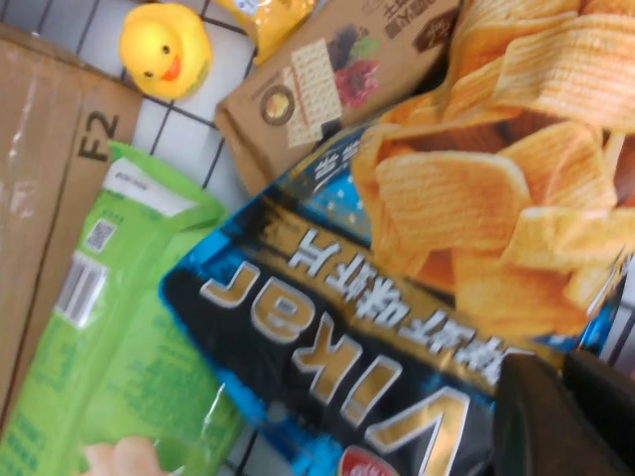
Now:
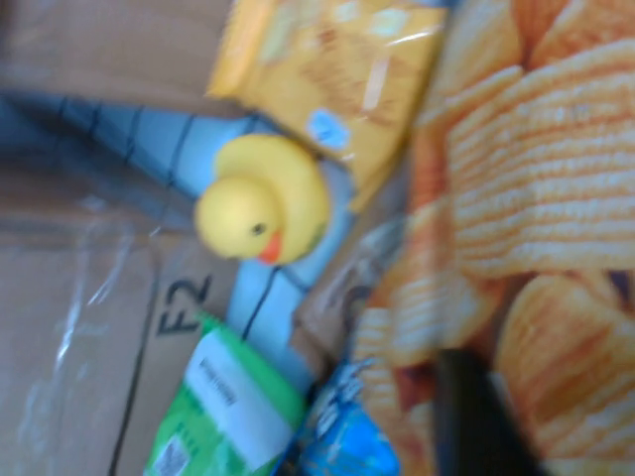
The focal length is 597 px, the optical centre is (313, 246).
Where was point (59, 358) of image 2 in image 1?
[12, 146]
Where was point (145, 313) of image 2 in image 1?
[72, 131]
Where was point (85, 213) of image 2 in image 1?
[36, 33]
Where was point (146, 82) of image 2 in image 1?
out of view
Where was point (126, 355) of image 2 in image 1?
[58, 163]
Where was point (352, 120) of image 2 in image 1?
out of view
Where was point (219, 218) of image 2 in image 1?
[133, 51]
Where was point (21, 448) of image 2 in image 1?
out of view
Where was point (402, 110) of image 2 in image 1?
out of view
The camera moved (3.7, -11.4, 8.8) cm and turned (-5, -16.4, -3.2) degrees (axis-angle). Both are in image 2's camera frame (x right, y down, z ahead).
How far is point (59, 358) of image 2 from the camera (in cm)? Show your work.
Same point in image 1: (12, 146)
Lens distortion: small
Corrected for the turn = (12, 146) rotated by (5, 16.4, 3.2) degrees = (207, 92)
Disparity in y = 92 - 358 = -266 px
Pixels from centre = 92 - 246 = -154 px
Depth = (focal length · move down - pixels from centre · move ahead) / disparity = (597 · (-11.4) - (-154) · 8.8) / (-266) = (-6805.8 - (-1355.2)) / (-266) = -5450.6 / (-266) = 20.5 cm
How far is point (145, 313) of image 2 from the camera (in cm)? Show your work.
Same point in image 1: (72, 131)
Lens distortion: small
Corrected for the turn = (72, 131) rotated by (5, 16.4, 3.2) degrees = (259, 77)
Disparity in y = 77 - 313 = -236 px
Pixels from centre = 77 - 246 = -169 px
Depth = (focal length · move down - pixels from centre · move ahead) / disparity = (597 · (-11.4) - (-169) · 8.8) / (-236) = (-6805.8 - (-1487.2)) / (-236) = -5318.6 / (-236) = 22.5 cm
